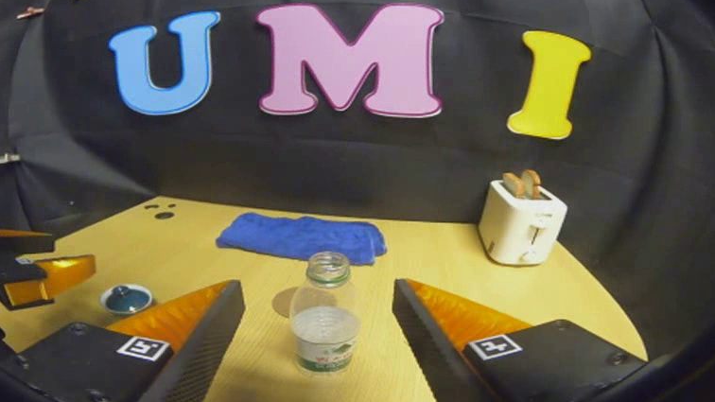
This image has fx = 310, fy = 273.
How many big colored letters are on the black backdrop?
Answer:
Three
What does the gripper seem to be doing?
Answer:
Reaching for a clear bottle
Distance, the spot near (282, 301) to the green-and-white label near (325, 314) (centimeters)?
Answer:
24.1
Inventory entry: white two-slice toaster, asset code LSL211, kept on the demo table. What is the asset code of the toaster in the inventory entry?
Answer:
LSL211
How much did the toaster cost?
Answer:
The photo can't show that
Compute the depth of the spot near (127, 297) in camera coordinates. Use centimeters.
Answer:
37.6
